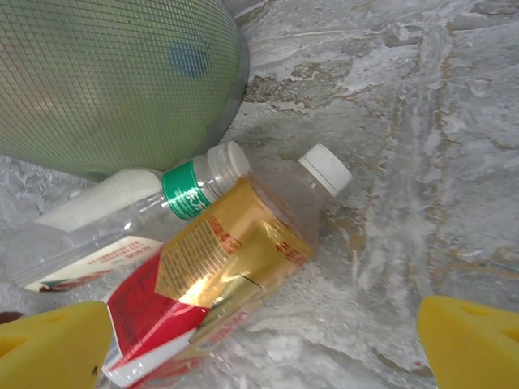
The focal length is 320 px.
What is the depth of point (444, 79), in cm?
20.7
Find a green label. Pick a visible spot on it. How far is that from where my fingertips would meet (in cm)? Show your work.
Where the fingertips would meet: at (264, 314), depth ~ 9.3 cm
Green label: at (186, 198), depth ~ 21.9 cm
Ahead = object depth - fingertip depth = 21.9 - 9.3 = 12.6 cm
Right of the fingertips ~ -5.2 cm
Down from the fingertips ~ -3.3 cm
Straight-line distance = sqrt(ahead**2 + right**2 + down**2) = sqrt(12.6**2 + (-5.2)**2 + (-3.3)**2) = 14.0 cm
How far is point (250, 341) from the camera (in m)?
0.212
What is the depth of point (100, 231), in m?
0.227
